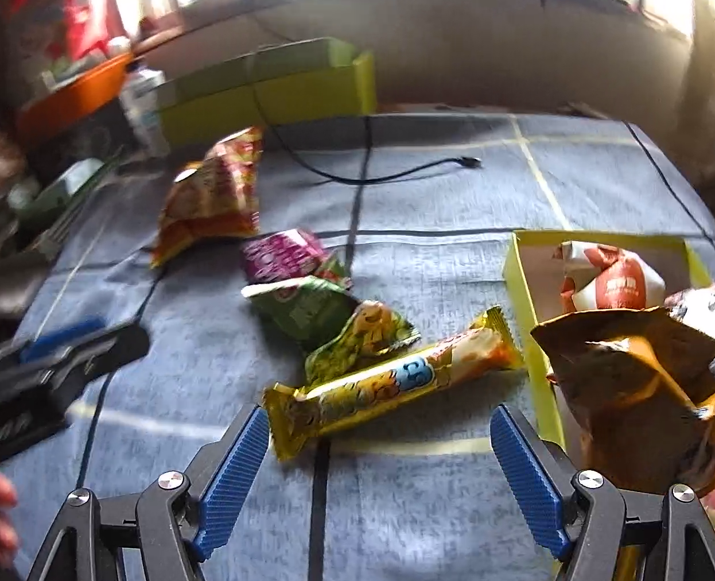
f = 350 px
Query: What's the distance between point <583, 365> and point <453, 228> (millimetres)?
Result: 181 mm
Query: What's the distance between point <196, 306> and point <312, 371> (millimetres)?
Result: 117 mm
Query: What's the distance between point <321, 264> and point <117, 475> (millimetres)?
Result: 186 mm
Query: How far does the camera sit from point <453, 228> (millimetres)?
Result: 257 mm
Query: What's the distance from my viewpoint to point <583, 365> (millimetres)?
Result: 89 mm
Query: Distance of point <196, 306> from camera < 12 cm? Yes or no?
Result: No
